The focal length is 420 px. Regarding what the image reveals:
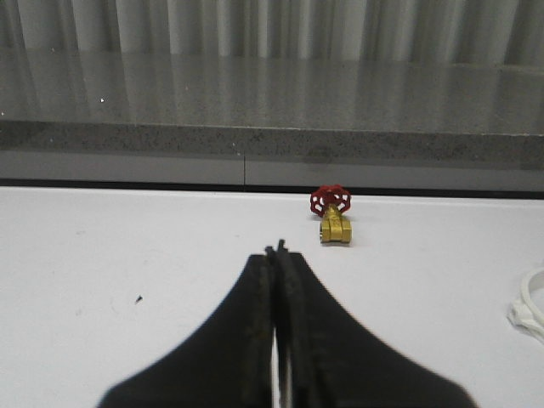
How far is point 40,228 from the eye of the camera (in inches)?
19.99

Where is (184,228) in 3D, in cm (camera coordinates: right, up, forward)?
(-10.9, -5.3, 51.5)

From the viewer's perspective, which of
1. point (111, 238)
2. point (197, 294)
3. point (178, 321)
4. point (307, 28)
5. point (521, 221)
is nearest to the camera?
point (178, 321)

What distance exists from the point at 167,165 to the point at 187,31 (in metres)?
0.584

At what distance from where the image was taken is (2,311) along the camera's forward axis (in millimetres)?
377

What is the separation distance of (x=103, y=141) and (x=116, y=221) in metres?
0.131

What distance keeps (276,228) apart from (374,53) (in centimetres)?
73.7

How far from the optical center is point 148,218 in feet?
1.753

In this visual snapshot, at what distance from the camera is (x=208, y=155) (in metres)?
0.597

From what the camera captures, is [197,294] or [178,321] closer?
[178,321]

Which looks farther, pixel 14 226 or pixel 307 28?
pixel 307 28

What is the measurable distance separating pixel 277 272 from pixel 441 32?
110.2 cm

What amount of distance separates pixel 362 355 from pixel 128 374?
303mm

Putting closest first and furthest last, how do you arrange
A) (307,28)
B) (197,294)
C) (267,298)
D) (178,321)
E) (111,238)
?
(267,298) < (178,321) < (197,294) < (111,238) < (307,28)

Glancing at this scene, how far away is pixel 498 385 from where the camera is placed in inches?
12.44

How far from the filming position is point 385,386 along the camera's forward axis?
61mm

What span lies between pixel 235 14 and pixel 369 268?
80.1 centimetres

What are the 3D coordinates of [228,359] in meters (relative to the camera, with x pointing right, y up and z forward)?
(-0.007, -0.029, 0.069)

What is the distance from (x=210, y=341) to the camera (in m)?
0.075

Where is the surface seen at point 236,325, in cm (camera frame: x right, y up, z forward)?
(-0.7, -2.7, 8.2)

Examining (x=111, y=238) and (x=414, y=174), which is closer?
(x=111, y=238)

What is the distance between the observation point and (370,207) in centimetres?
57.0

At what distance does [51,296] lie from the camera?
397 millimetres
